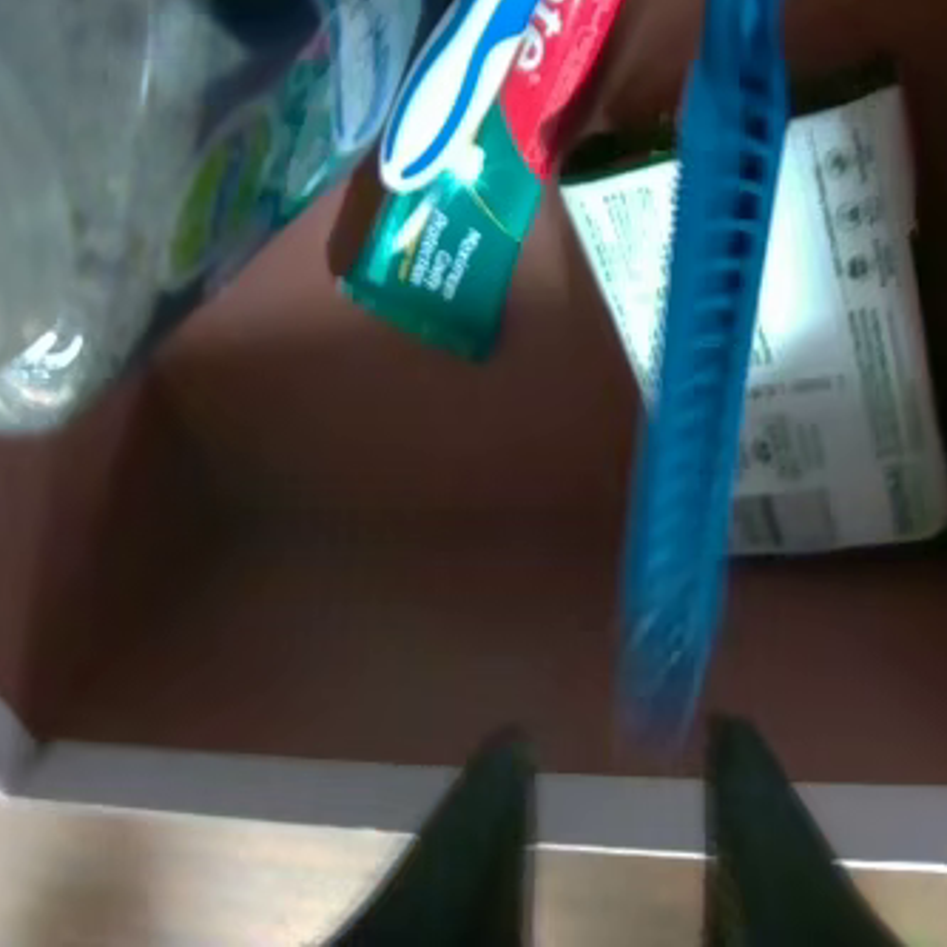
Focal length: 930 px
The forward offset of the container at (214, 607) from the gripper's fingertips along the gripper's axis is 11cm.
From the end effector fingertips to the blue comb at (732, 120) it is 8cm.
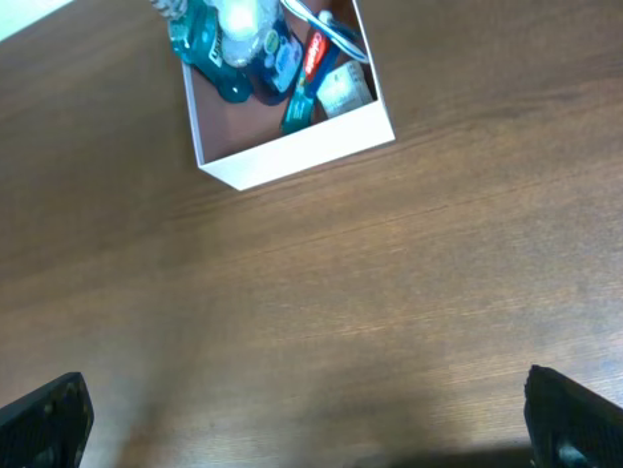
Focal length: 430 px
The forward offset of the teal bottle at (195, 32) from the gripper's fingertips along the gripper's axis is 39cm.
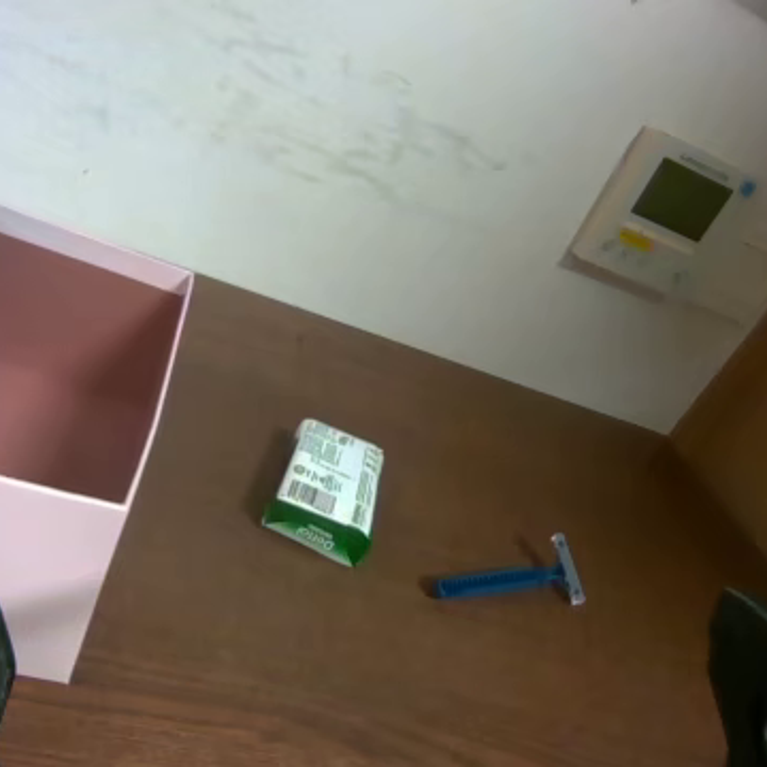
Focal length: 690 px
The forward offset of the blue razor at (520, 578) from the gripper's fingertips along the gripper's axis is 26cm.
